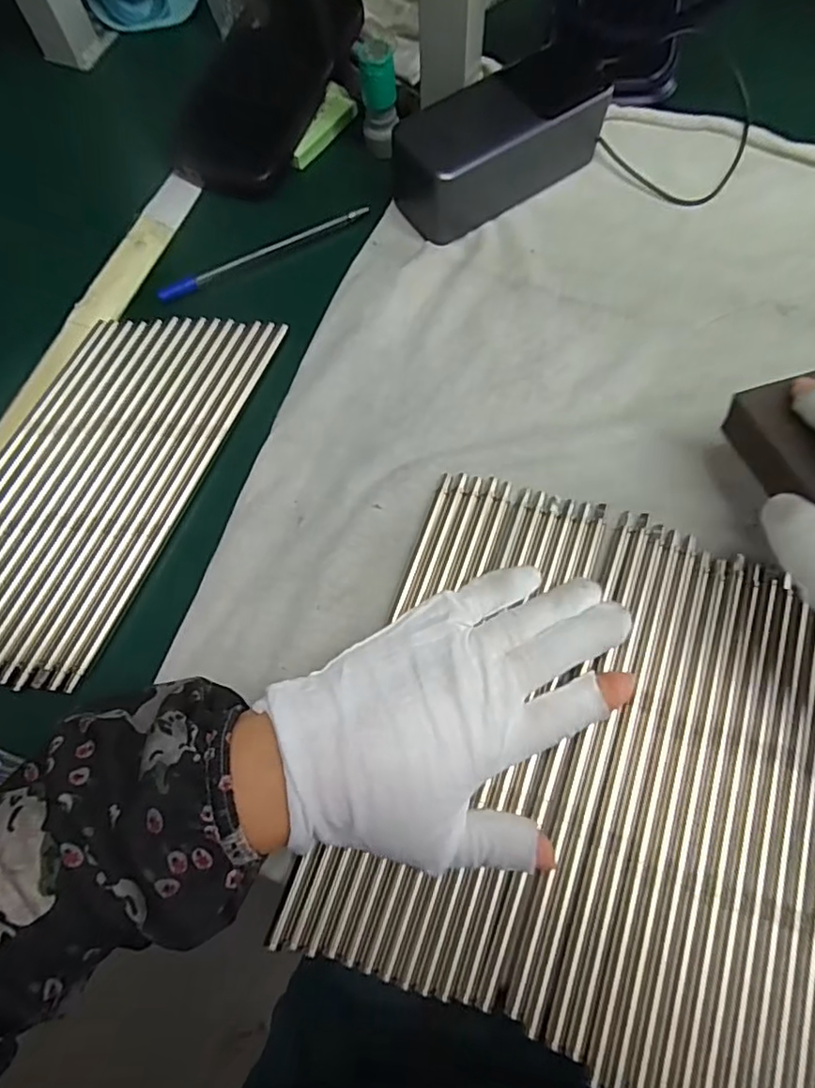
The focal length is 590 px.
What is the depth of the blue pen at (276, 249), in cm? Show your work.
Edge pixels: (158, 299), (368, 207)
Real size parallel to the image plane ≈ 14.3 cm
Size in the image = √((368 − 158)² + (299 − 207)²) = 229 px
Depth = focal length × real size / size in the image = 590 × 14.3 / 229 = 36.8 cm
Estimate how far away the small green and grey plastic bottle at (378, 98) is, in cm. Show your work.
Edge pixels: (371, 37), (385, 158)
Real size parallel to the image plane ≈ 7.7 cm
Size in the image = √((385 − 371)² + (158 − 37)²) = 122 px
Depth = focal length × real size / size in the image = 590 × 7.7 / 122 = 37.2 cm
